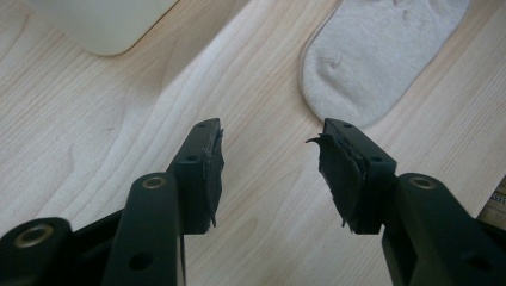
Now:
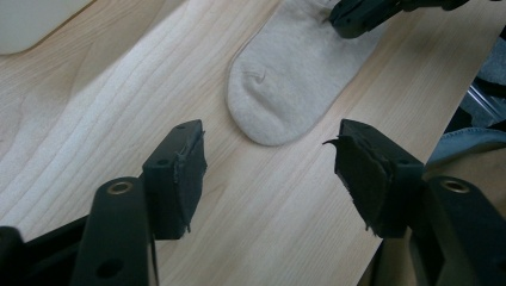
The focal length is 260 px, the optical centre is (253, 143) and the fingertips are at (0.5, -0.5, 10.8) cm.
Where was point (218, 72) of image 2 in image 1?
[292, 59]
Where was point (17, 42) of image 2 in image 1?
[119, 43]
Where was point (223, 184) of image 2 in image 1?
[299, 167]
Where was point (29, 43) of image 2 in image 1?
[128, 44]
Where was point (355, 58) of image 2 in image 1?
[435, 37]
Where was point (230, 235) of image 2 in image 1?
[307, 216]
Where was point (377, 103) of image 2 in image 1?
[461, 84]
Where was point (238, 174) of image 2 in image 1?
[312, 158]
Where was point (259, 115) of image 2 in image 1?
[334, 100]
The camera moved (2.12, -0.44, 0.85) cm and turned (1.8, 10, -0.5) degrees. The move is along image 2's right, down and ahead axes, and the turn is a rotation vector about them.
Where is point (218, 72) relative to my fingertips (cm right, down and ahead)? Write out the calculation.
Match in image 1: (292, 59)
Lens distortion: small
Without the rotation = (292, 59) rotated by (-1.8, -10, 0.5) degrees = (247, 69)
Disparity in x = 247 - 218 = 29 px
Pixels from centre = 247 - 253 = -6 px
Depth = (focal length * move right - pixels from centre * move ahead) / disparity = (260 * 2.12 - (-6) * 0.85) / 29 = (551.2 - (-5.1)) / 29 = 556.3 / 29 = 19.2 cm
Right of the camera = (x - centre x) * depth / focal length = (218 - 253) * 19.2 / 260 = -2.6 cm
Down from the camera = (y - centre y) * depth / focal length = (72 - 143) * 19.2 / 260 = -5.2 cm
From the fingertips = (right, down, depth) - fingertips = (-2.6, -5.2, 19.2) - (0.5, -0.5, 10.8) = (-3.1, -4.7, 8.4) cm
Between the fingers? no
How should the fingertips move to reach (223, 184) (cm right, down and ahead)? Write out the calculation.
Match in image 1: (299, 167)
Lens distortion: small
Without the rotation = (299, 167) rotated by (-1.8, -10, 0.5) degrees = (253, 175)
Disparity in x = 253 - 223 = 30 px
Pixels from centre = 253 - 253 = 0 px
Depth = (focal length * move right - pixels from centre * move ahead) / disparity = (260 * 2.12 - 0 * 0.85) / 30 = (551.2 - 0) / 30 = 551.2 / 30 = 18.4 cm
Right of the camera = (x - centre x) * depth / focal length = (223 - 253) * 18.4 / 260 = -2.1 cm
Down from the camera = (y - centre y) * depth / focal length = (184 - 143) * 18.4 / 260 = 2.9 cm
From the fingertips = (right, down, depth) - fingertips = (-2.1, 2.9, 18.4) - (0.5, -0.5, 10.8) = (-2.6, 3.4, 7.6) cm
Between the fingers? no
